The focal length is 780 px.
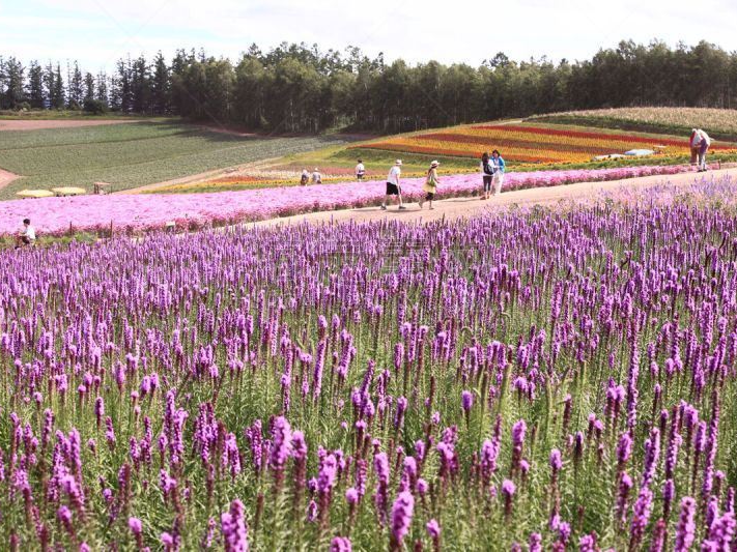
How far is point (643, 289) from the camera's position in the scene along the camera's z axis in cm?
610

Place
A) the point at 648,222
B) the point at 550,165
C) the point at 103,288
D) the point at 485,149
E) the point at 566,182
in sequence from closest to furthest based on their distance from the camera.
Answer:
1. the point at 103,288
2. the point at 648,222
3. the point at 566,182
4. the point at 550,165
5. the point at 485,149

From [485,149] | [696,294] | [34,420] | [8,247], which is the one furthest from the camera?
[485,149]

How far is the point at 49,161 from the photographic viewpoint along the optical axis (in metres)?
78.0

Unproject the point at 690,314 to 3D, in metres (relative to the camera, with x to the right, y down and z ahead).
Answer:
(2.30, 0.27, 5.57)

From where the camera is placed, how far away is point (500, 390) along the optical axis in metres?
3.82

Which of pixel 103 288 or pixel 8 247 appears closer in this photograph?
pixel 103 288

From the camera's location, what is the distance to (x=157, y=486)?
3433 mm

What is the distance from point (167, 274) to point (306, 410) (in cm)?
511

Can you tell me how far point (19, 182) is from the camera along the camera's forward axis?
62.9m

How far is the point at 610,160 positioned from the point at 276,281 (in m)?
33.0

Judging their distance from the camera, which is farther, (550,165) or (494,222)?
(550,165)

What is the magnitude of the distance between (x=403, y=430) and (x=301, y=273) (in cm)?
432

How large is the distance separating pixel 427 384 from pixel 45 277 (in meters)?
6.35

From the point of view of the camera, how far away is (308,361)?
417 centimetres

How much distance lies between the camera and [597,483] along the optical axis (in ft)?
10.5

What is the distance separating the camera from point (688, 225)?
1006cm

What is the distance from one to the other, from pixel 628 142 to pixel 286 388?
177 ft

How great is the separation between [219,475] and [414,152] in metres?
57.0

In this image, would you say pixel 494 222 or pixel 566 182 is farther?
pixel 566 182

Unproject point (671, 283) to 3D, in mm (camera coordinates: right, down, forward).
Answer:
(2387, 57, 6152)

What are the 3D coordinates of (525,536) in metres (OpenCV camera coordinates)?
(0.61, 1.01, 3.03)

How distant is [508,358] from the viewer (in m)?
4.62
